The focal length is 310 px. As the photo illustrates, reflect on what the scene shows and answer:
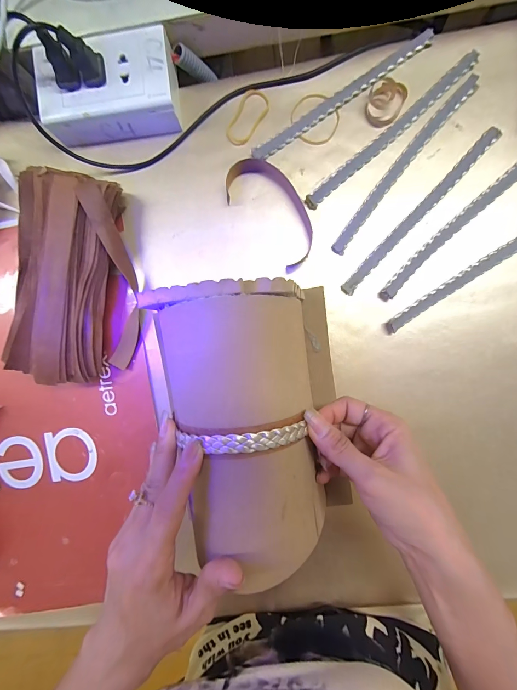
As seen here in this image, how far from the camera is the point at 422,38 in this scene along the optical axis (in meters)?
0.283

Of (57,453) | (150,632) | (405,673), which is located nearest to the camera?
(150,632)

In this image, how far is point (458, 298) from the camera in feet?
0.943

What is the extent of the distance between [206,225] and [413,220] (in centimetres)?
19.7

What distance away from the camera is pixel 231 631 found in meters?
0.309

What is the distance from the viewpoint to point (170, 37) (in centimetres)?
28.3

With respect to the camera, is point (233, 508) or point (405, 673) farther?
point (405, 673)

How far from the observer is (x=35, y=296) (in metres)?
0.275

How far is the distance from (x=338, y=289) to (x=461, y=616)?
0.843 ft

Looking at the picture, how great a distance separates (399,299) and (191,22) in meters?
0.309

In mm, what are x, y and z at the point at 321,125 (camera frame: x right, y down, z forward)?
(60, -208, 297)

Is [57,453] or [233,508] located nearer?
[233,508]

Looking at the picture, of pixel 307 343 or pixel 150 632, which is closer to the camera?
pixel 150 632

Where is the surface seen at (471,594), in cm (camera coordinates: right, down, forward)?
(13.5, 15.8, 19.9)

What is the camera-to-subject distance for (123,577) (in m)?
0.188

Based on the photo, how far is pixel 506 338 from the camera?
0.288 meters

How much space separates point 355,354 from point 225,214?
7.34 inches

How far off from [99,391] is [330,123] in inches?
13.60

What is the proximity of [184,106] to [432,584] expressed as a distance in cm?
44.8

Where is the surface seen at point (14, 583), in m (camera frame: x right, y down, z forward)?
(-0.261, 0.254, 0.334)

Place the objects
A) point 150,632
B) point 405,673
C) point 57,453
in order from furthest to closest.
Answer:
1. point 57,453
2. point 405,673
3. point 150,632

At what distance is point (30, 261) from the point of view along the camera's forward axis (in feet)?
0.895

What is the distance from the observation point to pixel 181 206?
313mm
